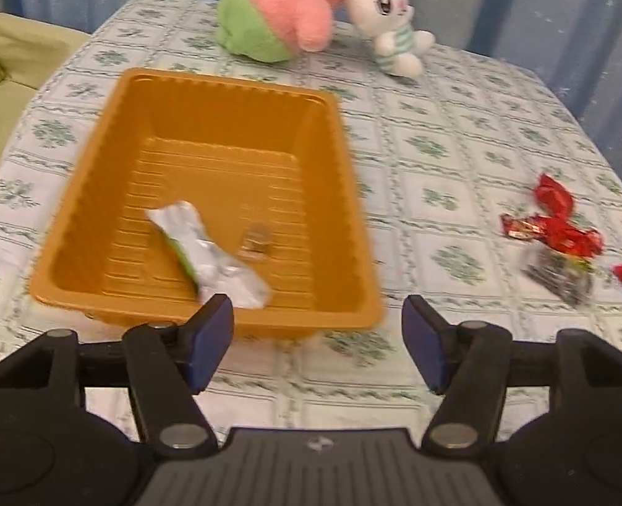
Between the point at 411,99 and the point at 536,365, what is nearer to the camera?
the point at 536,365

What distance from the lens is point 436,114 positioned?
583 mm

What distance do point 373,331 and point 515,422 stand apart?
0.132 metres

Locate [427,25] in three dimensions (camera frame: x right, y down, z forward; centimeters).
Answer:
(22.6, -43.4, 79.1)

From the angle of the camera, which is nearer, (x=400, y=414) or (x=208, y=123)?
(x=400, y=414)

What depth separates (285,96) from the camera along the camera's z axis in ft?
1.411

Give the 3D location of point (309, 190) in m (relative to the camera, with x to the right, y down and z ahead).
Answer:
(-0.002, -0.057, 0.415)

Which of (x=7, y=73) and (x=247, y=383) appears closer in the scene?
(x=247, y=383)

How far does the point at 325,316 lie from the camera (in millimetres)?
270

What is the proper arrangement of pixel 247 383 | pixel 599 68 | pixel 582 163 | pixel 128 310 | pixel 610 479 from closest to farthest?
1. pixel 610 479
2. pixel 128 310
3. pixel 247 383
4. pixel 582 163
5. pixel 599 68

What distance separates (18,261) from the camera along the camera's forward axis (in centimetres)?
30.9

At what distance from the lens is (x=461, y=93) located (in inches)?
25.73

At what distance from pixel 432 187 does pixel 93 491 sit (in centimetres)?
46.9

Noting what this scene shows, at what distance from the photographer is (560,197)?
478 mm

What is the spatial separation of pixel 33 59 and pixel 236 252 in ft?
3.215

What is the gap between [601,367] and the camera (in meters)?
0.079

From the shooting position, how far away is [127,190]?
1.252ft

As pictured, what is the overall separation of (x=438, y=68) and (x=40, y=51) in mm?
932

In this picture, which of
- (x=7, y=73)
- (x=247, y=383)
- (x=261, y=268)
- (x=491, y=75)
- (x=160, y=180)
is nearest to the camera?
(x=247, y=383)

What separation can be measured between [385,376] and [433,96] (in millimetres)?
447

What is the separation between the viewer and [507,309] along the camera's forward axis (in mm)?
385

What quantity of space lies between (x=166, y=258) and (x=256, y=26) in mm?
336

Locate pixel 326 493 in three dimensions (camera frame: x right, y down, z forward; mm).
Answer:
(2, 31, 54)
